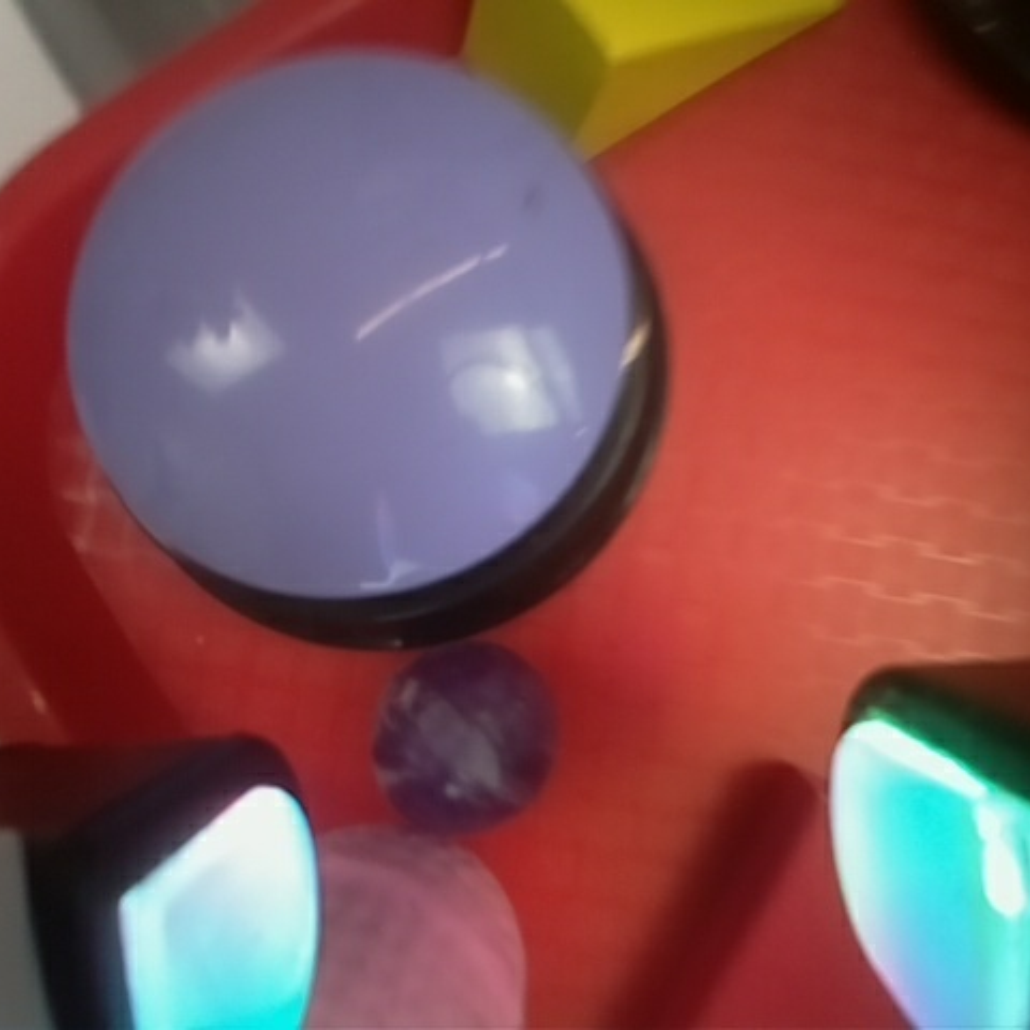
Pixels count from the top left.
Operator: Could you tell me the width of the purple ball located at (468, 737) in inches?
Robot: 0.9 in
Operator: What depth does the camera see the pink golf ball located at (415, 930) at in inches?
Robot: 3.2 in
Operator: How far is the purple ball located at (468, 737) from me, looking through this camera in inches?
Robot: 3.4 in
